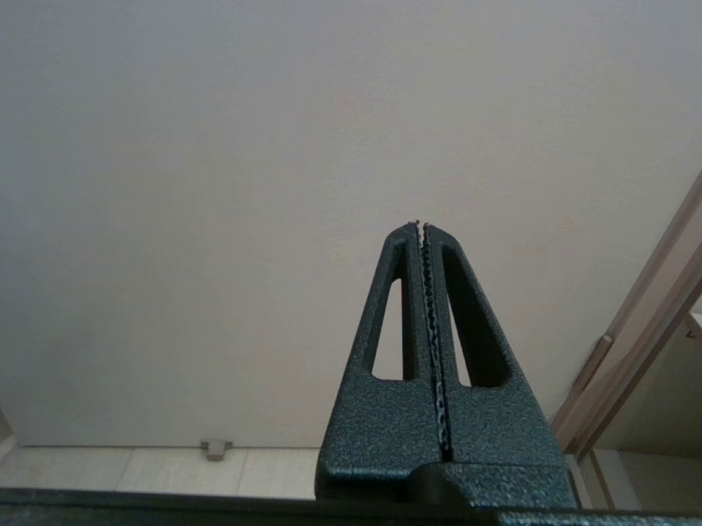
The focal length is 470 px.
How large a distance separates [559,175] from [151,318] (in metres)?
0.551

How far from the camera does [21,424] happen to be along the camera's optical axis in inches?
30.63

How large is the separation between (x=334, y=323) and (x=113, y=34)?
1.369ft

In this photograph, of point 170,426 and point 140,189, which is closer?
point 140,189

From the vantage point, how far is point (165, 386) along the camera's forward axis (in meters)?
0.729

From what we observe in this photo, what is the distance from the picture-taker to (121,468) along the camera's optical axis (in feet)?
2.552

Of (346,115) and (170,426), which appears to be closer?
(346,115)

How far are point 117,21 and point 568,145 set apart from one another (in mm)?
463

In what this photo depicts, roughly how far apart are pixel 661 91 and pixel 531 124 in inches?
5.35

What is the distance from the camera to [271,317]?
647 millimetres

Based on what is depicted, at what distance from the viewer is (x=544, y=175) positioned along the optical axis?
1.718 ft

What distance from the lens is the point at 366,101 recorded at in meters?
0.471

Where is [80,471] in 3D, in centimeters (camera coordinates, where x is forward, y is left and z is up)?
(76.6, 43.6, -33.8)

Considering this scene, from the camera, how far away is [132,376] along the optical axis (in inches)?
28.07

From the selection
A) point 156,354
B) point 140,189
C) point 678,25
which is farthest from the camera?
point 156,354

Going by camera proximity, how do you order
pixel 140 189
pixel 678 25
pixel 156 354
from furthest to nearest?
pixel 156 354 > pixel 140 189 > pixel 678 25

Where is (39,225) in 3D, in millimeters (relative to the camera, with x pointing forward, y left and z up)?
(548, 355, 43)

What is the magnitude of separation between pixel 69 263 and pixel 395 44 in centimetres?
45.9

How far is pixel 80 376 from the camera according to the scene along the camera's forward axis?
2.322ft

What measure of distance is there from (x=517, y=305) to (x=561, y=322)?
0.083 metres

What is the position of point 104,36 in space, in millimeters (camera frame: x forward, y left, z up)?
(434, 224, 207)

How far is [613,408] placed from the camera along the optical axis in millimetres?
748

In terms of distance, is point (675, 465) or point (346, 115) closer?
point (346, 115)
